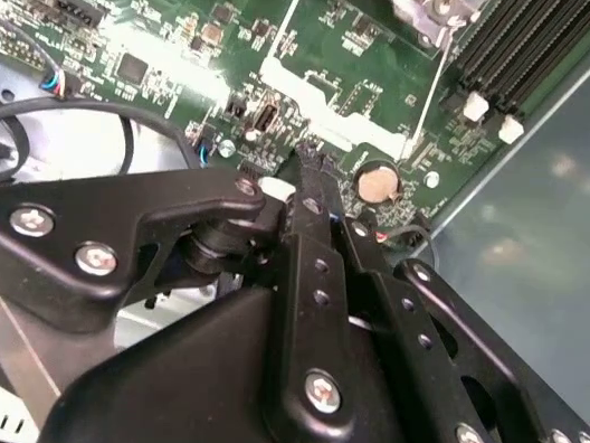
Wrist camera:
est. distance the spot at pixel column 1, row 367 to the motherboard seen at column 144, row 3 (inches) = 6
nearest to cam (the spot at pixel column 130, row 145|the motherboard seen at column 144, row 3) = motherboard seen at column 144, row 3
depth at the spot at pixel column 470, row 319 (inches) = 4
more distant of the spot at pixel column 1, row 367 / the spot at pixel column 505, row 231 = spot at pixel column 505, row 231
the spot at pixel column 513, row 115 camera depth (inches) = 7
